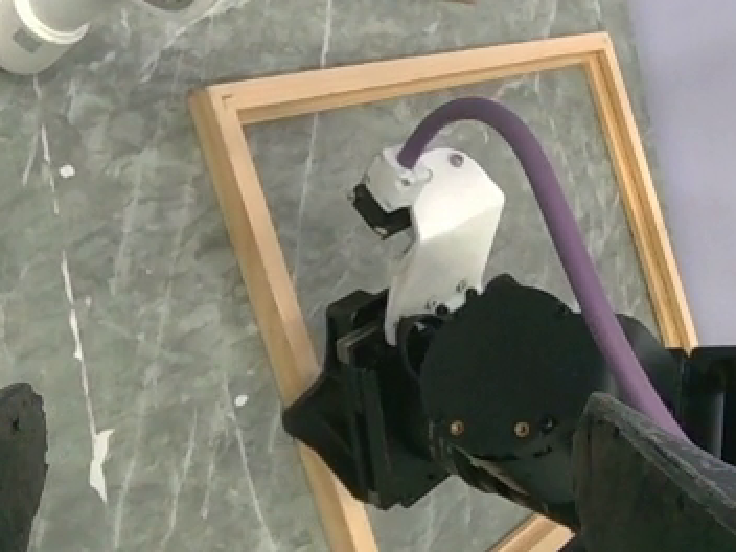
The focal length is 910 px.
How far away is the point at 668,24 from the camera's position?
2.853ft

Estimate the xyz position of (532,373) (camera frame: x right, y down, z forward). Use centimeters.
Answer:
(5.0, 3.0, 27.9)

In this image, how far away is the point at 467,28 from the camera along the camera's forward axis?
2.164ft

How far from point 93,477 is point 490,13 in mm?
457

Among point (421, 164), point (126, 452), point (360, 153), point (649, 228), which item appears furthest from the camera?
point (649, 228)

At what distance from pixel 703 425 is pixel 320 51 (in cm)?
33.6

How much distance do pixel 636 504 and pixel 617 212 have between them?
2.244 feet

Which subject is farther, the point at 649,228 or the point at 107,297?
the point at 649,228

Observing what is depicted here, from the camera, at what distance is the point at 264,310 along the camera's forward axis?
477mm

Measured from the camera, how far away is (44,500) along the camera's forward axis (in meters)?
0.382

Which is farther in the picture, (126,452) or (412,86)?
(412,86)

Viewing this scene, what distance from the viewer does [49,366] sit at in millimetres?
393

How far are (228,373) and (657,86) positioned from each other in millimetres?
597

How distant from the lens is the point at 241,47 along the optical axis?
1.650ft

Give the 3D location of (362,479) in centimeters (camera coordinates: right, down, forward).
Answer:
(-0.3, 9.3, 41.0)

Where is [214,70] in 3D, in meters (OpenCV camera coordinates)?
(-0.083, -0.111, 0.487)

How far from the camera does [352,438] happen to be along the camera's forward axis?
40.2cm

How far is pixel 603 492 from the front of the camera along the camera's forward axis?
0.132m

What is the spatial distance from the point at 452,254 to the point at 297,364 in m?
0.142

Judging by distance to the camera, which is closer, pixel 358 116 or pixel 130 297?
pixel 130 297

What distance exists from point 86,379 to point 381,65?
0.277m

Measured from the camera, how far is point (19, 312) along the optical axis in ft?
1.273

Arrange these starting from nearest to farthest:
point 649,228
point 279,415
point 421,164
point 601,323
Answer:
1. point 601,323
2. point 421,164
3. point 279,415
4. point 649,228
